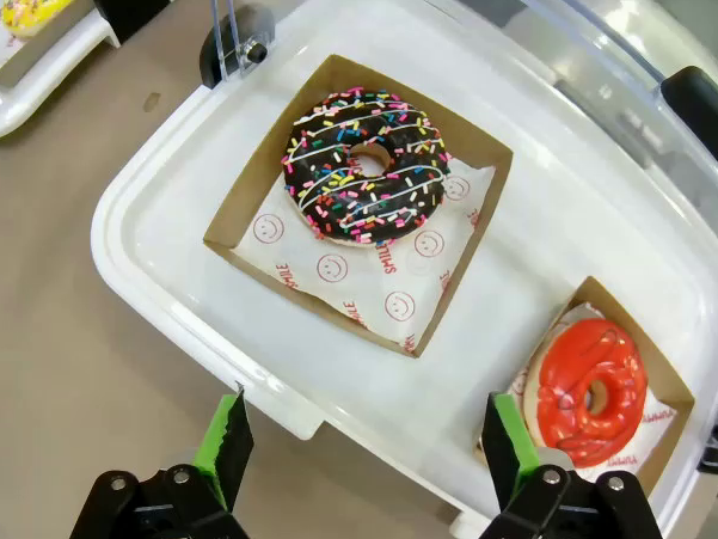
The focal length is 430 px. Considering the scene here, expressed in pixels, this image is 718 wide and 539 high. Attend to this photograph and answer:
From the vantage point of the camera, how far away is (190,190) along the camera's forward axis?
243 mm

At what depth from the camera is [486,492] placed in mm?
230

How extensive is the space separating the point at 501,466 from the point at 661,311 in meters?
0.262

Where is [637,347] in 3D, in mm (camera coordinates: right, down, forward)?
(180, 49, 237)

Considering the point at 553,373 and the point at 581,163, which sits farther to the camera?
the point at 581,163

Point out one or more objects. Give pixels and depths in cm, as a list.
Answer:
- red glazed donut [593,393]: 23.8 cm

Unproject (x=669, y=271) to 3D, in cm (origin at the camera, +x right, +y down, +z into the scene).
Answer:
(25.4, 0.0, 29.0)

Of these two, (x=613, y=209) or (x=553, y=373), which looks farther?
(x=613, y=209)

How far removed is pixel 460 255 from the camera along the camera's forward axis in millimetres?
263

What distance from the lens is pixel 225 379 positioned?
0.213 meters

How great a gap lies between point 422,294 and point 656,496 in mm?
234

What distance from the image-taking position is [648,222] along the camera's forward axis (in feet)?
0.966

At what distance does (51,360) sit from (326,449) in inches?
7.22

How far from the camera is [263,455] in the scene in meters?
0.230

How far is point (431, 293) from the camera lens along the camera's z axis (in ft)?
0.837

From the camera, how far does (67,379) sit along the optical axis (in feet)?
0.726

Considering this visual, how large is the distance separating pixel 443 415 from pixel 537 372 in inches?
2.38
